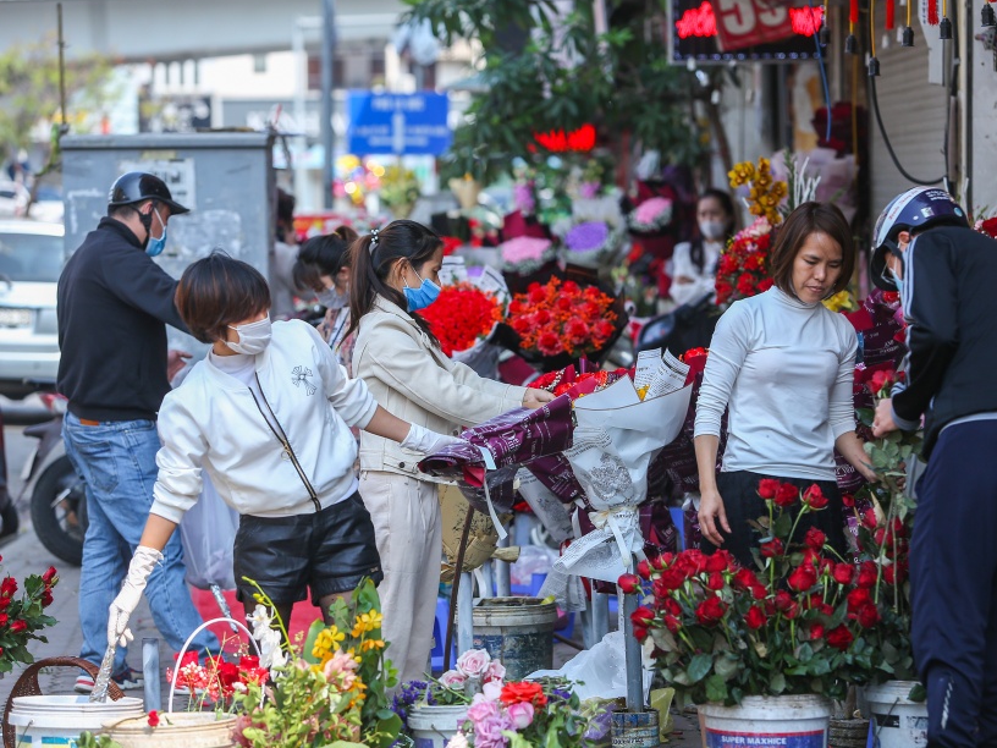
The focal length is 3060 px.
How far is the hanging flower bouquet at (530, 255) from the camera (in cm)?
2095.3
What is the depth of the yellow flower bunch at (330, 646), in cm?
842.2
